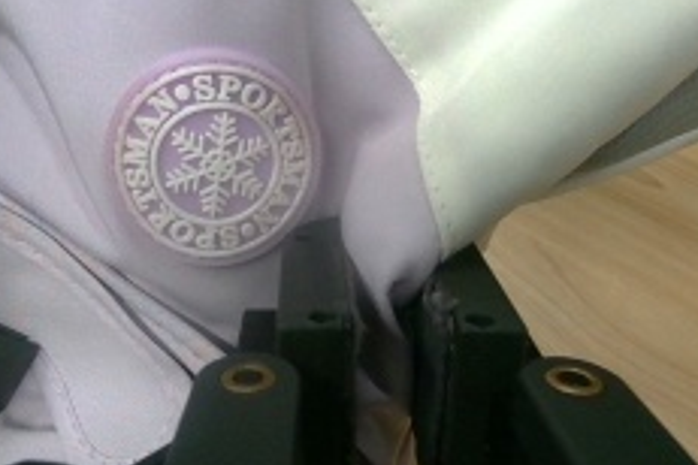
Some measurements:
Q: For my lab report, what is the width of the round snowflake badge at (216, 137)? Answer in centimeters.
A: 2.6
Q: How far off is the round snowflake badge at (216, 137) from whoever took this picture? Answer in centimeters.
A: 8.5
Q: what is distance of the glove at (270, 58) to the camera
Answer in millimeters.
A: 85
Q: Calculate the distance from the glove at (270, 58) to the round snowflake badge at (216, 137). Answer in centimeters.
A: 1.2
